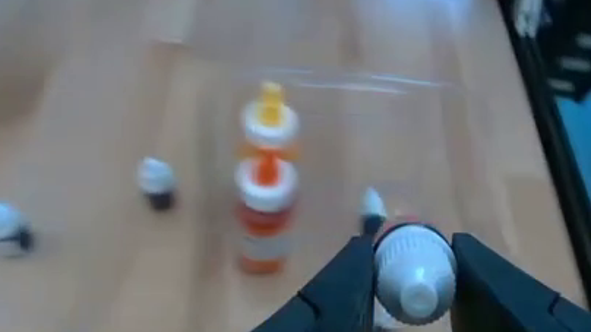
**What distance separates the tiny white-capped food coloring bottle at (414, 272) from the camera?
A) 8 centimeters B) 18 centimeters**
A)

**hey which is further back, the point at (192, 87) or the point at (9, 304)
A) the point at (192, 87) B) the point at (9, 304)**
A)

**How far away from the viewer does the point at (25, 146) sit?
A) 23 centimeters B) 36 centimeters C) 15 centimeters**
B)

**what depth is the point at (139, 250) at
A) 33 centimeters B) 58 centimeters C) 10 centimeters D) 18 centimeters**
A)

